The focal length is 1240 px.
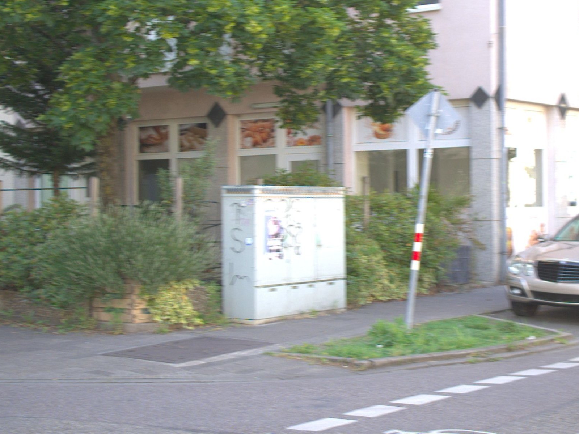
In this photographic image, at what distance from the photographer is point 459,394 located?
993 cm

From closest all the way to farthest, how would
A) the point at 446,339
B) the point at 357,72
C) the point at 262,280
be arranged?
the point at 446,339, the point at 262,280, the point at 357,72

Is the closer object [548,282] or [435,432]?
[435,432]

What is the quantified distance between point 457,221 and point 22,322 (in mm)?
7475

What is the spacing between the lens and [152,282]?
1399cm

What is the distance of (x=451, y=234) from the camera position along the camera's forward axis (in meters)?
18.9

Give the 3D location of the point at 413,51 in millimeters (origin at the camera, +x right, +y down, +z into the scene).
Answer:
(1627, -2147, 16247)

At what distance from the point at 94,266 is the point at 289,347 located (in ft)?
8.20

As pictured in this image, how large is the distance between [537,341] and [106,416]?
622 cm

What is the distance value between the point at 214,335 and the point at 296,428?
556 cm

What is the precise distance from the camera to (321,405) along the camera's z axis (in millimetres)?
9544

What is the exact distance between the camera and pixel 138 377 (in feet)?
36.7

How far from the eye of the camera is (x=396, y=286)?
17848 millimetres

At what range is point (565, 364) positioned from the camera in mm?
12241

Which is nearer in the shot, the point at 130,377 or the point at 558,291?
the point at 130,377

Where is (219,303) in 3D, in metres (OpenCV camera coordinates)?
(-0.84, 1.02, 14.70)

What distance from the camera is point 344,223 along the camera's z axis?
634 inches

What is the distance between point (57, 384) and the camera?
10908mm

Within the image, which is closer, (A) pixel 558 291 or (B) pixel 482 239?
(A) pixel 558 291

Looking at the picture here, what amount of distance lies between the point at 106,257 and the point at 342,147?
382 inches

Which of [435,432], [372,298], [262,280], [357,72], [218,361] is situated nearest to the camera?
[435,432]

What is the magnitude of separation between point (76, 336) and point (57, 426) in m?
5.62

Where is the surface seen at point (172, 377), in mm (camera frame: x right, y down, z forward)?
(-1063, 1451, 11262)
